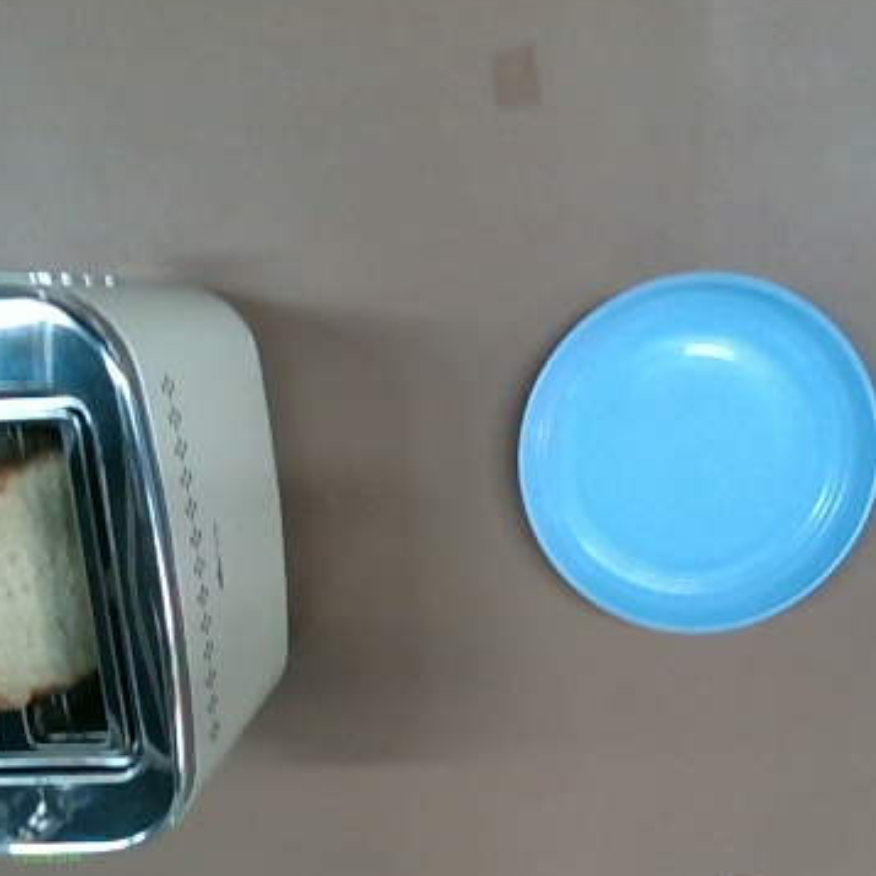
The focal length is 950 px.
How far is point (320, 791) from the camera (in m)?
0.610
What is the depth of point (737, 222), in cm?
51.3
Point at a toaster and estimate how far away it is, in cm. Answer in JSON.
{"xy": [131, 376], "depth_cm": 37.3}
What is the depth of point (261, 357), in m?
0.540
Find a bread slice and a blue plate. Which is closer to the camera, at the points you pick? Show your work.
Bread slice: at (3, 572), depth ≈ 37.3 cm
Blue plate: at (703, 445), depth ≈ 53.6 cm
Compare the depths: 37.3 < 53.6
Closer to the camera: bread slice
